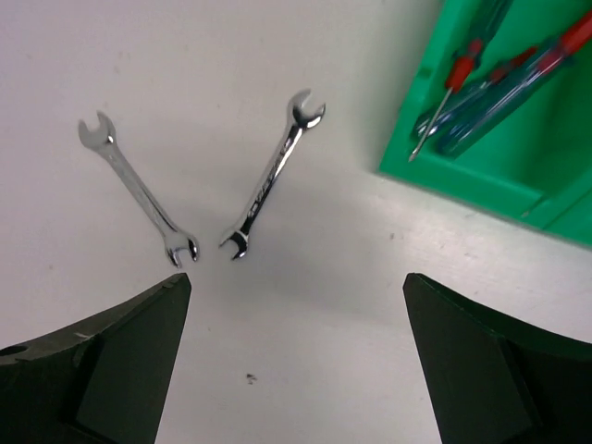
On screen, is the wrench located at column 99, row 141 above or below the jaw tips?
above
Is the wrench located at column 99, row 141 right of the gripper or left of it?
left
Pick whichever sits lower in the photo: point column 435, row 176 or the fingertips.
the fingertips
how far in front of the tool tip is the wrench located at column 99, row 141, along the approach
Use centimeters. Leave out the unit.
18.7
